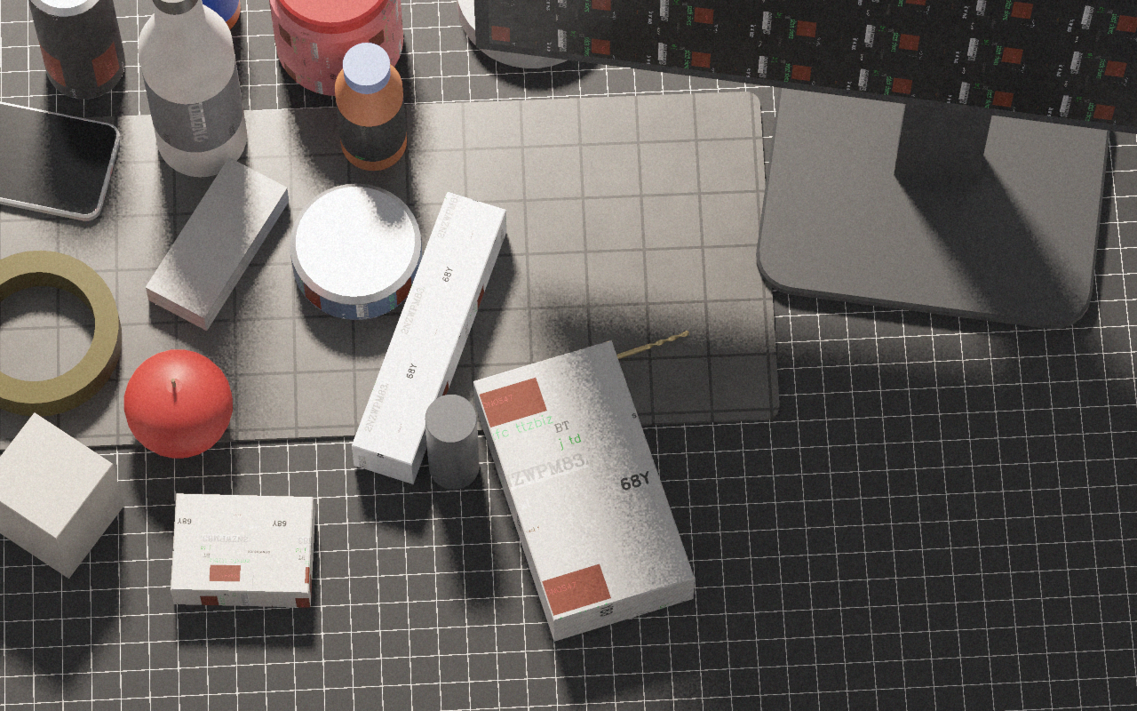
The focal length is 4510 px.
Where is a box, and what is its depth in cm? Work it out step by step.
Position in the image: (242, 550)
Edge pixels: (173, 548), (313, 552)
Size in the image = √((313 − 173)² + (552 − 548)²) = 140 px
Actual size ≈ 8.8 cm
Distance = focal length × actual size / size in the image = 4510 × 8.8 / 140 = 283.5 cm
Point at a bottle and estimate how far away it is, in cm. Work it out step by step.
Position in the image: (370, 108)
Edge pixels: (336, 109), (403, 103)
Size in the image = √((403 − 336)² + (109 − 103)²) = 67 px
Actual size ≈ 4.3 cm
Distance = focal length × actual size / size in the image = 4510 × 4.3 / 67 = 289.4 cm
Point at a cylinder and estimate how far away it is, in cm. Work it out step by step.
Position in the image: (452, 442)
Edge pixels: (427, 443), (477, 440)
Size in the image = √((477 − 427)² + (443 − 440)²) = 50 px
Actual size ≈ 3.1 cm
Distance = focal length × actual size / size in the image = 4510 × 3.1 / 50 = 279.6 cm
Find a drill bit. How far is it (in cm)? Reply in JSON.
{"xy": [650, 346], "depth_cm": 292.5}
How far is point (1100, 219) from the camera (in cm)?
295.1
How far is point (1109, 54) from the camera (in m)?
2.727
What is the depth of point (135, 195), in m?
2.966
